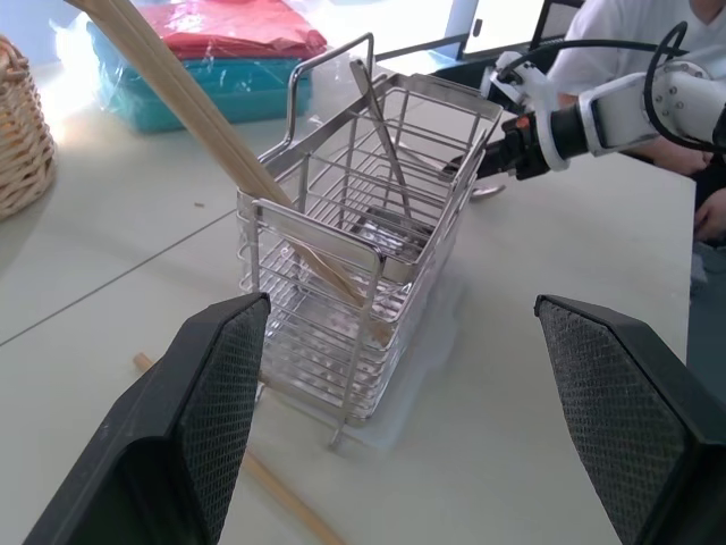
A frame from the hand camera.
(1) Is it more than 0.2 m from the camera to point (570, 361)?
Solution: nope
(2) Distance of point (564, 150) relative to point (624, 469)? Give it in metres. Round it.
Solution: approx 0.36 m
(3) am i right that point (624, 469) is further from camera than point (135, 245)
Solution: nope
